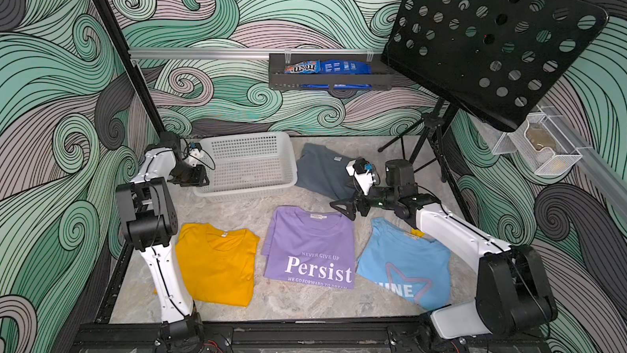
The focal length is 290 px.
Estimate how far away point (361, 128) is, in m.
1.251
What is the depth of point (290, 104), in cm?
115.6
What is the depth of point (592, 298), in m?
0.642
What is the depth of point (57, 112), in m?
0.703
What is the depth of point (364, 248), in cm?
91.0
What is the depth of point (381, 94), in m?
1.131
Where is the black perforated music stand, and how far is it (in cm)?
(473, 36), 66.0 cm
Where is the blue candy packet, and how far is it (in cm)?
(338, 67), 93.6 cm
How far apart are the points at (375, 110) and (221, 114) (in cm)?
64.5
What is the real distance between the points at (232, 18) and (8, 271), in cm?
83.4
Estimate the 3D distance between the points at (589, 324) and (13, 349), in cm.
124.3
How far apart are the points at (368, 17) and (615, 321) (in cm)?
94.3
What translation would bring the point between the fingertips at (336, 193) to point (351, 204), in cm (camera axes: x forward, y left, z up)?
-10.3, -2.1, -1.5
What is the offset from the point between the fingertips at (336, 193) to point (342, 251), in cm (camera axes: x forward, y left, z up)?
5.6, -2.8, -18.7
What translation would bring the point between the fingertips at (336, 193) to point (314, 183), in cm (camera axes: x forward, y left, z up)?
20.3, 5.0, 1.5
